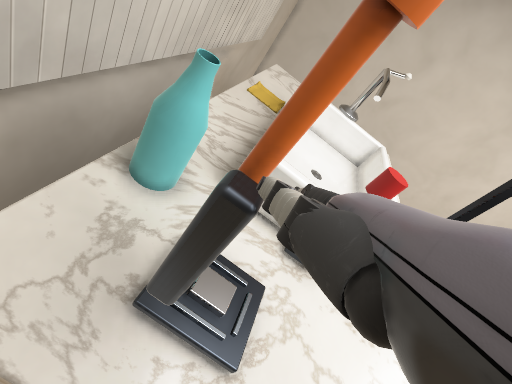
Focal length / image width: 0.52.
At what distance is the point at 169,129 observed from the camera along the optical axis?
1.324 ft

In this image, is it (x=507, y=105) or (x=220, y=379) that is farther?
(x=507, y=105)

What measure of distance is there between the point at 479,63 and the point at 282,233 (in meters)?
2.503

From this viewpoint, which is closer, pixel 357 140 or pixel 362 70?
pixel 357 140

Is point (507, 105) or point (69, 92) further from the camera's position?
point (507, 105)

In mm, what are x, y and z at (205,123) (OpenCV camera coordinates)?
(-79, -107, 430)

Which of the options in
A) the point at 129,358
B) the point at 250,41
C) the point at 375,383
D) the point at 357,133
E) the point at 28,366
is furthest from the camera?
the point at 250,41

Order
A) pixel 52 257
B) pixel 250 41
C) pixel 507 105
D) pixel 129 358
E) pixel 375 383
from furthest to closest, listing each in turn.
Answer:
1. pixel 507 105
2. pixel 250 41
3. pixel 375 383
4. pixel 52 257
5. pixel 129 358

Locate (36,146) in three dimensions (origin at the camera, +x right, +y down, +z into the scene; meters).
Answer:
(-0.529, -0.110, 0.661)

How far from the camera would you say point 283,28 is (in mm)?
2130

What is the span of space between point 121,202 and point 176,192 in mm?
102

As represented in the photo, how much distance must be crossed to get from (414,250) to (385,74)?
1.001 meters

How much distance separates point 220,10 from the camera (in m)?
0.960

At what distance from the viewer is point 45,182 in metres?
0.788

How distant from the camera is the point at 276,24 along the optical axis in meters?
1.915

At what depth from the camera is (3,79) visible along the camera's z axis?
0.448 m

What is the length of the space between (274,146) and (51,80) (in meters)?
0.588

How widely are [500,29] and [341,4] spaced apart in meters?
1.024

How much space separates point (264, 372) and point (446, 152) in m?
2.465

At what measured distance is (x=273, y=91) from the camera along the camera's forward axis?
117.8 cm

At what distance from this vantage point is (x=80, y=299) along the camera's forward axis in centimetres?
32.5

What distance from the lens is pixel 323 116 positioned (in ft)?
3.425

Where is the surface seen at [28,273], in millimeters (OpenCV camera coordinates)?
(-260, 93, 314)
